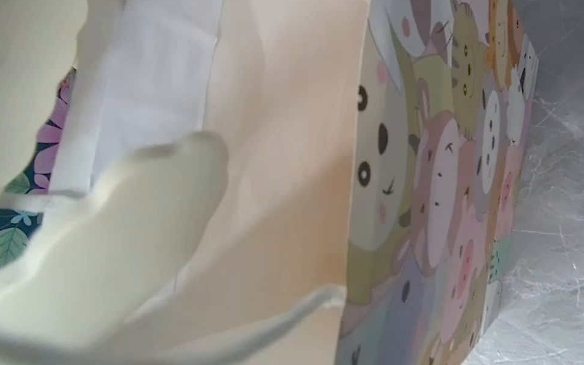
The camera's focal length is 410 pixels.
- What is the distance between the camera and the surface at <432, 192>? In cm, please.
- around 13.5 cm
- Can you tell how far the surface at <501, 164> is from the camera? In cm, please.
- around 23.3 cm
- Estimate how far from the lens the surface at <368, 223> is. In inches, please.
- around 4.0 in
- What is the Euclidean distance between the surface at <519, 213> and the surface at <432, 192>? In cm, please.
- around 21.4 cm
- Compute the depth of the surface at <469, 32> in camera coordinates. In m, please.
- around 0.153 m
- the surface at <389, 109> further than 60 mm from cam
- yes
